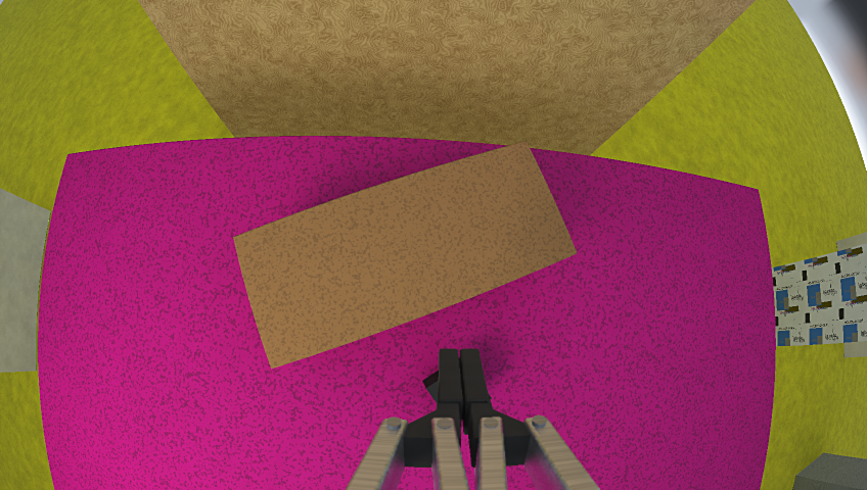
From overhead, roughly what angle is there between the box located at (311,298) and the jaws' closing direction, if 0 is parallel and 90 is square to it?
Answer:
22°
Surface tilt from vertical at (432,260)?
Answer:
90°
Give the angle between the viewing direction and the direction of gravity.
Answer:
14°
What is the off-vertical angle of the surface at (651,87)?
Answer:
0°
